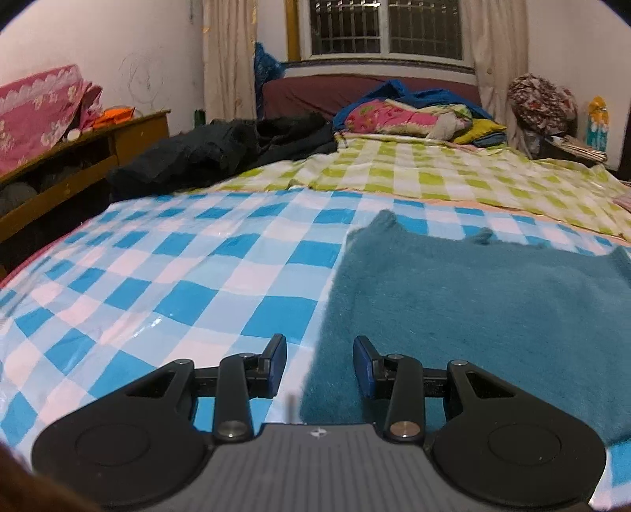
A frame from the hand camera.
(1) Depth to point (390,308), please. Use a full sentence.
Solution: In this image, the depth of point (390,308) is roughly 202 mm.
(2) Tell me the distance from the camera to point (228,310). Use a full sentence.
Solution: From the viewpoint of this photo, point (228,310) is 268 mm away.
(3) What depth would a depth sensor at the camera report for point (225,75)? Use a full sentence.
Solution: The scene depth at point (225,75) is 1677 mm.
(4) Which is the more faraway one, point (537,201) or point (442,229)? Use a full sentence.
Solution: Looking at point (537,201) and point (442,229), the one further back is point (537,201).
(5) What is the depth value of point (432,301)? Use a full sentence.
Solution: The distance from the camera to point (432,301) is 206 mm.
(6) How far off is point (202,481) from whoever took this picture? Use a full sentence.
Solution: Point (202,481) sits 42 mm from the camera.
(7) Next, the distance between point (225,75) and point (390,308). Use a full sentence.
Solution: As the crow flies, point (225,75) to point (390,308) is 2188 mm.
